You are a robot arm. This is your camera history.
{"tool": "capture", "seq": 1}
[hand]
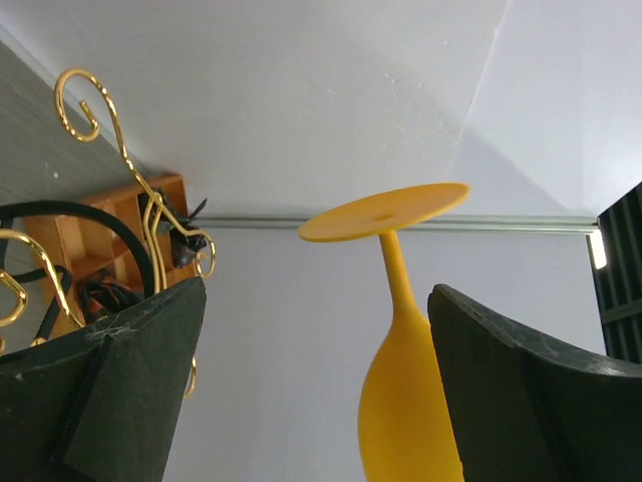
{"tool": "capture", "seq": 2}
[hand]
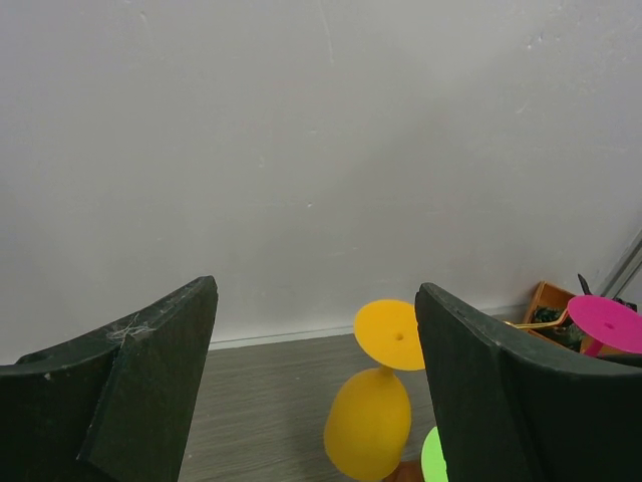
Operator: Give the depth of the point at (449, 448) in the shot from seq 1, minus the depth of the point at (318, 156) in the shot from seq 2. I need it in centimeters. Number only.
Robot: -31.2
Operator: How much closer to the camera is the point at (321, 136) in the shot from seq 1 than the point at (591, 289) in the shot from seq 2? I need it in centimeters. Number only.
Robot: 20.4
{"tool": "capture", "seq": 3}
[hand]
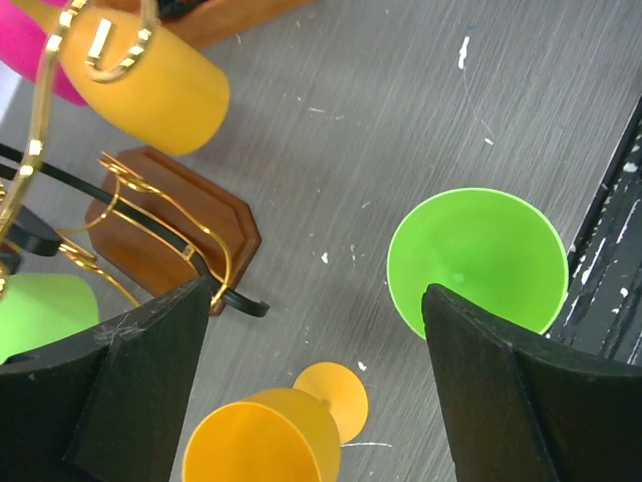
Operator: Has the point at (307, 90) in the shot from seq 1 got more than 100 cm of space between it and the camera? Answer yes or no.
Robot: No
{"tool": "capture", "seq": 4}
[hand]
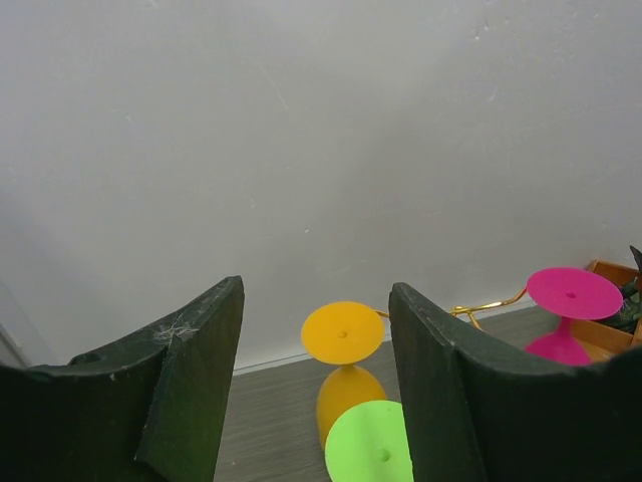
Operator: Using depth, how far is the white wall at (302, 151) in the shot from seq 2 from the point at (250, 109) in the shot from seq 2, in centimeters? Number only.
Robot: 8.0
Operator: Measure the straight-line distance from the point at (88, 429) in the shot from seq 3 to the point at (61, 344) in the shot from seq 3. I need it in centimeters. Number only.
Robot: 2.2
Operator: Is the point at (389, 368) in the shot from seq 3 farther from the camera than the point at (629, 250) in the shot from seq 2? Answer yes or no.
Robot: No
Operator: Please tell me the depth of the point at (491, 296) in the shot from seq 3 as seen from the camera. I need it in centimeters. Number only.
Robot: 27.2
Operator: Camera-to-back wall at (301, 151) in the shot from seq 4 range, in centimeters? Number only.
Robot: 52.7
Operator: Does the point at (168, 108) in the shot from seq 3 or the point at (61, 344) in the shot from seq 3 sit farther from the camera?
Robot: point at (168, 108) in the shot from seq 3
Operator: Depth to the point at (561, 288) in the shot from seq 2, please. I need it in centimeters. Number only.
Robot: 81.5
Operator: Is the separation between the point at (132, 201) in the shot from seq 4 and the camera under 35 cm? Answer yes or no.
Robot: No
